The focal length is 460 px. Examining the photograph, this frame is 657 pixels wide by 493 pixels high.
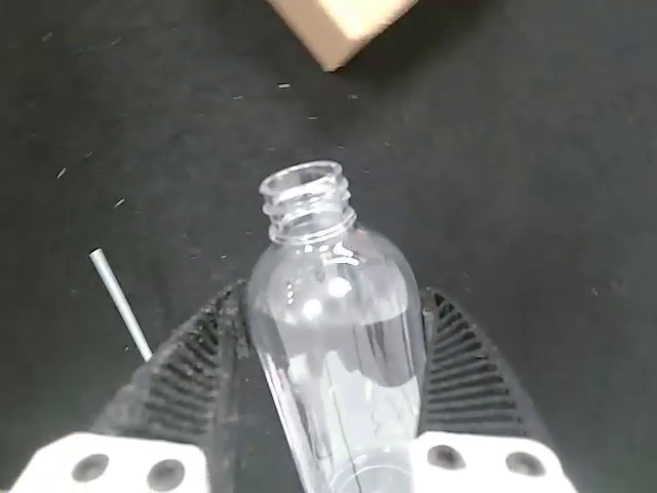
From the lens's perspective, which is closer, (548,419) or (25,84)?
(25,84)

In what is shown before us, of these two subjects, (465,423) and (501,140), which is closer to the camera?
(465,423)

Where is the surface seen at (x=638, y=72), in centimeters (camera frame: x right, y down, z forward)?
(18.1, -9.7, 26.7)

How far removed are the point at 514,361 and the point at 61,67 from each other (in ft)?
0.908

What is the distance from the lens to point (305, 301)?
0.375 ft

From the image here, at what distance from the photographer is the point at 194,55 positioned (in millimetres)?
223

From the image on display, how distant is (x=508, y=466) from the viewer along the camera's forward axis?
0.075 meters

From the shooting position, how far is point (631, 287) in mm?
275

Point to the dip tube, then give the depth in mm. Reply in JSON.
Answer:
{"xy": [121, 304], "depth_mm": 226}

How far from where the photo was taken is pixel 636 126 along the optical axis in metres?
0.268

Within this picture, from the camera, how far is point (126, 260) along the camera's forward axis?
0.226 meters

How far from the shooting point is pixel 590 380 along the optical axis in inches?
10.82

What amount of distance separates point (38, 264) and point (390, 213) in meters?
0.174

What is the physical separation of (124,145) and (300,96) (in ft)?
0.288

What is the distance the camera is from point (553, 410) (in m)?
0.272

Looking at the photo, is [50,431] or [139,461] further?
[50,431]

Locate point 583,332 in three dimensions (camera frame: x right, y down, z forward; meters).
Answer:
(0.152, 0.053, 0.272)

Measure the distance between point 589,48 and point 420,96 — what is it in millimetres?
104

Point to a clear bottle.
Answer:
[335, 319]
